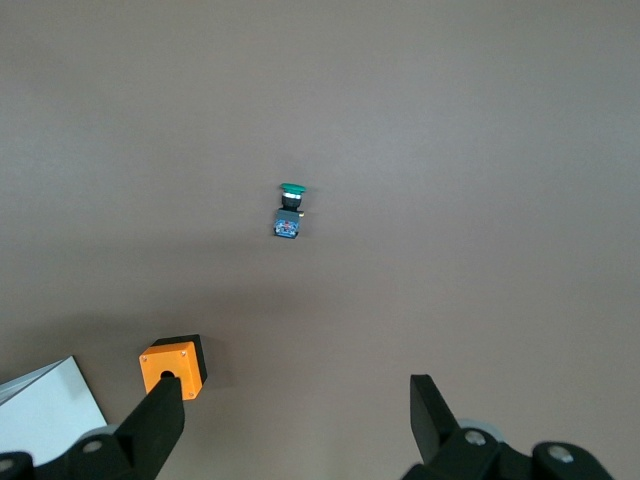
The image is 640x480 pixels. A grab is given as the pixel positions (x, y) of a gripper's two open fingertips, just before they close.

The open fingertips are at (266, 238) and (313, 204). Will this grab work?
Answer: Yes

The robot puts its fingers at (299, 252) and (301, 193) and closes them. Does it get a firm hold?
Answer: No

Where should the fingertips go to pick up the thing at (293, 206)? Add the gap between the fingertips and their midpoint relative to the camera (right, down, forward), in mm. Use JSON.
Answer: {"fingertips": [[272, 207], [310, 215]], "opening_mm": 58, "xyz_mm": [-47, -46, 590]}

